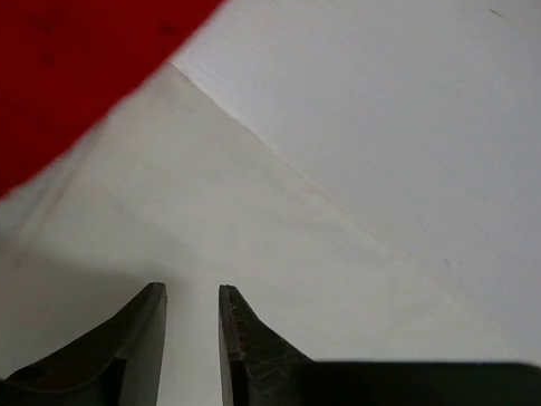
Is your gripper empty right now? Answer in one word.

Yes

Check the distance from my fingertips to the point located at <27, 64>. No need to be exact.

0.09 m.

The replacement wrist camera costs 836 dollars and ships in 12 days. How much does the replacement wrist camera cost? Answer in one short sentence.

The replacement wrist camera costs 836 dollars.

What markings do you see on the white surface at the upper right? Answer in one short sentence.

It is mostly plain, with a small dark mark near the top corner.

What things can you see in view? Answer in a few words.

Red item, pale sheet, white surface, black gripper fingers

